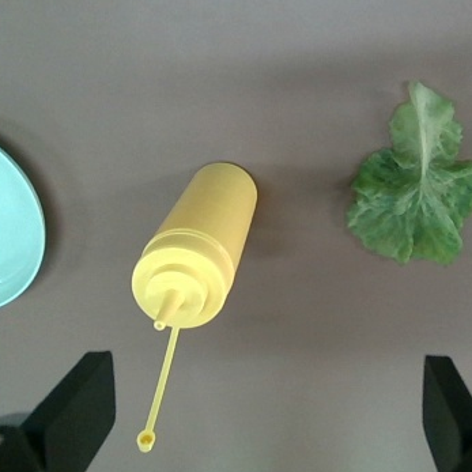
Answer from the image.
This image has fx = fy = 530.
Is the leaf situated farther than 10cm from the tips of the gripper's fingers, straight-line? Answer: Yes
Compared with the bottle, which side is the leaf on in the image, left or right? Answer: right
